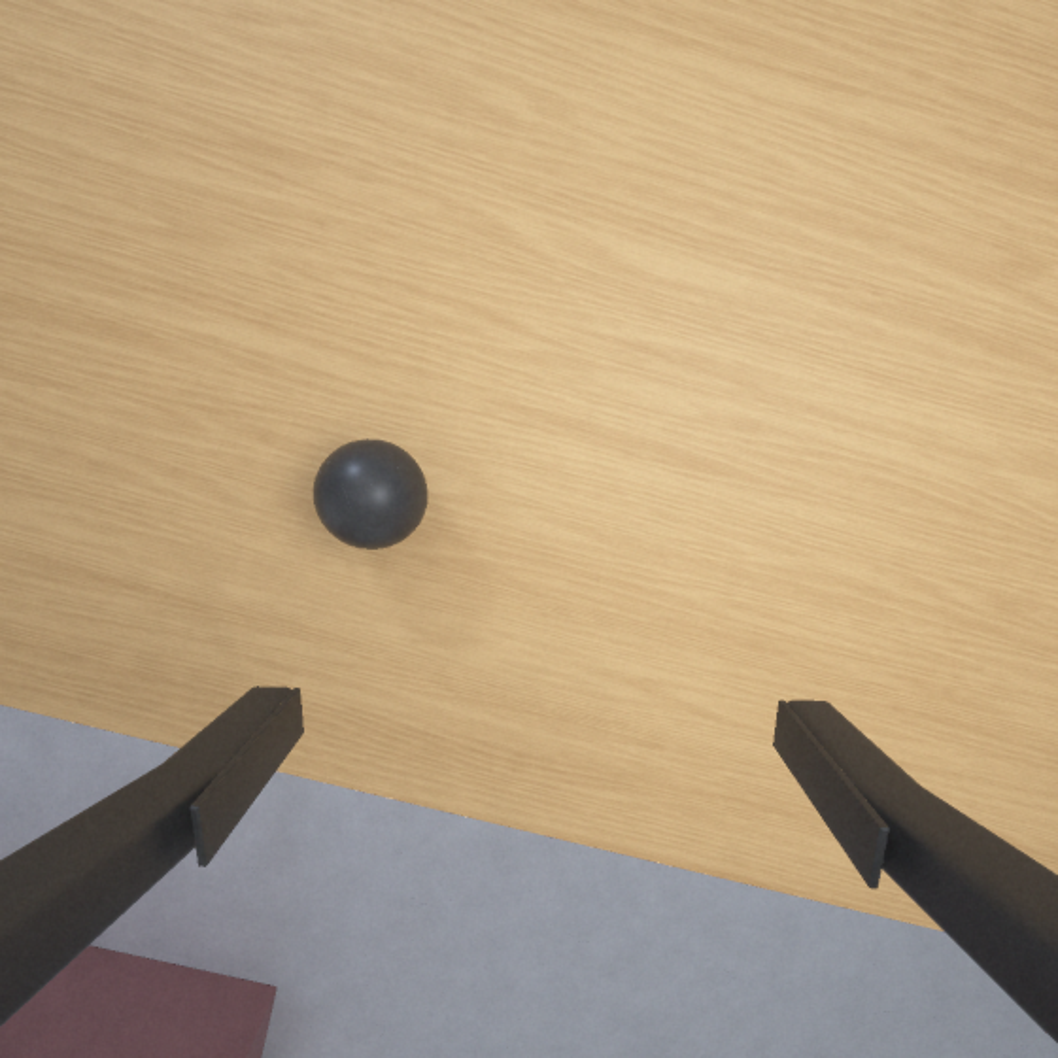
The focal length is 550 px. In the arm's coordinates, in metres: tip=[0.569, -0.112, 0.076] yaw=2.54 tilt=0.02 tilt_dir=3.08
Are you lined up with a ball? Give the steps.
Ball: at (371, 494)
Going straight down, the gripper lands at: (533, 556)
Offset right in the image ≈ -0.057 m
Offset up in the image ≈ 0.032 m
Image right, in the arm's axes = (cos(yaw), sin(yaw)) = (cos(2.54), sin(2.54)) = (-0.824, 0.566)
Image up, in the arm's axes = (-sin(yaw), cos(yaw)) = (-0.566, -0.824)
Move = offset right × image right + offset up × image up = -0.057 × (-0.824, 0.566) + 0.032 × (-0.566, -0.824) = (0.029, -0.059) m
Goal = tip + move = (0.569, -0.112) + (0.029, -0.059) = (0.598, -0.171) m
Distance to move = √(0.029² + (-0.059)²) = 0.066 m
Lined up (within 0.02 m)? 0.066 ≥ 0.02, so no
